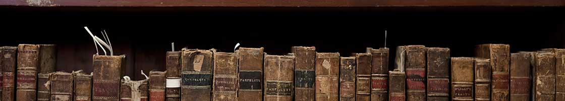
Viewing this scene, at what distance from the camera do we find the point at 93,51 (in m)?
1.29

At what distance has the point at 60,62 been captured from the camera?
129cm

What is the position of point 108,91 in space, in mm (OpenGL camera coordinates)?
(-342, -80, -1020)

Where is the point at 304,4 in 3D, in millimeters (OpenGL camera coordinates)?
(40, 84, -954)

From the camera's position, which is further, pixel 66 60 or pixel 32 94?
pixel 66 60

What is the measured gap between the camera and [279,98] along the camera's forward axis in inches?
39.0

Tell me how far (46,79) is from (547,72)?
980 millimetres

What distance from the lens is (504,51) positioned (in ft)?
3.25

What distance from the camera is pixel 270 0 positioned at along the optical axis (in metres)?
0.95

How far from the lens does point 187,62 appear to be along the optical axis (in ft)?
3.24

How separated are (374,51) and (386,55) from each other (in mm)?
25

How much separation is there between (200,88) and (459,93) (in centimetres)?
50

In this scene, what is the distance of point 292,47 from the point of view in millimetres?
1082

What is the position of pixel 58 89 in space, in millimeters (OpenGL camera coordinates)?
(-446, -77, -1032)

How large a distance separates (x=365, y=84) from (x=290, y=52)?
310 millimetres

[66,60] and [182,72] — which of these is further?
[66,60]

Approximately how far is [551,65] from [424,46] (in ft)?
0.80

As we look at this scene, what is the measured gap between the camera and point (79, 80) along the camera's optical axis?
1.03 m

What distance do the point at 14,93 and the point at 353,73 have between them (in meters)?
0.68

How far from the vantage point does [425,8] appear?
1.00m
